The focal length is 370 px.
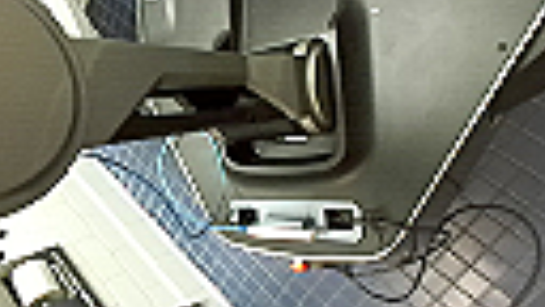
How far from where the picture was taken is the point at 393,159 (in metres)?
0.491

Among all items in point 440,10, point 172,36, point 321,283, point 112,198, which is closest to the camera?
point 440,10

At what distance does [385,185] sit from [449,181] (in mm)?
82

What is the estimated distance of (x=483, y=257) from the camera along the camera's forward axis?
74.7 cm

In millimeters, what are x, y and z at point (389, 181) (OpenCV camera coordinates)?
(156, 37, 500)

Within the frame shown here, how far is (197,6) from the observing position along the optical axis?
25.37 inches

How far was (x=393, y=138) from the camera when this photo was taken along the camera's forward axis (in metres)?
0.482

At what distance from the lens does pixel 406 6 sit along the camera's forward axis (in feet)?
1.509

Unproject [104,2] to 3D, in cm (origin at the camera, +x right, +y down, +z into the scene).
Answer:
(-54.9, -49.4, 119.9)

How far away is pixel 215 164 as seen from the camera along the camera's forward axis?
63.6cm

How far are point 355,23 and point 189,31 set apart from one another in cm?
31.0

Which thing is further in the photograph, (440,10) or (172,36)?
(172,36)

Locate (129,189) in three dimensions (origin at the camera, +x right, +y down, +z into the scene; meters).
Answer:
(-0.513, 0.131, 1.315)

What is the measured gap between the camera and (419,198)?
1.588 feet

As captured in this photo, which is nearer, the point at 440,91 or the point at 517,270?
the point at 440,91

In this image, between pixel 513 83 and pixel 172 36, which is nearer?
pixel 513 83

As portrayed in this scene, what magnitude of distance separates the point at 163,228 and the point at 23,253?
41.1 cm

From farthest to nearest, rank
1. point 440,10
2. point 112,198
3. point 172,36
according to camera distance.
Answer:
point 112,198 > point 172,36 > point 440,10

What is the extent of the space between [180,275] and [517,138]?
94.1 cm

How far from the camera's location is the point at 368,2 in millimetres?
483

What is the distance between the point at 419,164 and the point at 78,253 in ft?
3.170

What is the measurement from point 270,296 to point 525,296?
0.595 metres

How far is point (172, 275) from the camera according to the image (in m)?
1.115
